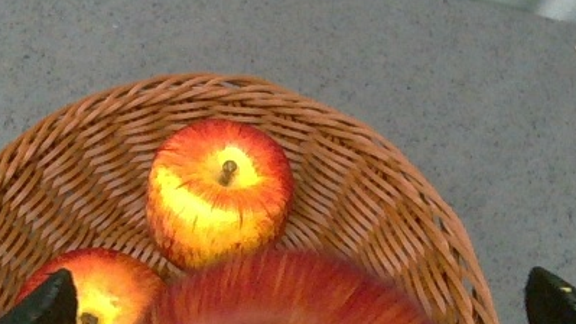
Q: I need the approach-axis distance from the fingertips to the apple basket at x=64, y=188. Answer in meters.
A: Around 0.160 m to go.
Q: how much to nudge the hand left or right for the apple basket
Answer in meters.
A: I'd say 0.094 m left.
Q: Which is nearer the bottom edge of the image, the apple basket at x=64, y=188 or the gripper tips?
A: The gripper tips are nearer the bottom of the image than the apple basket at x=64, y=188.
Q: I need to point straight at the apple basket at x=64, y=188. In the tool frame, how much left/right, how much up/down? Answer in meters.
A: Go 0.094 m left and 0.085 m down.
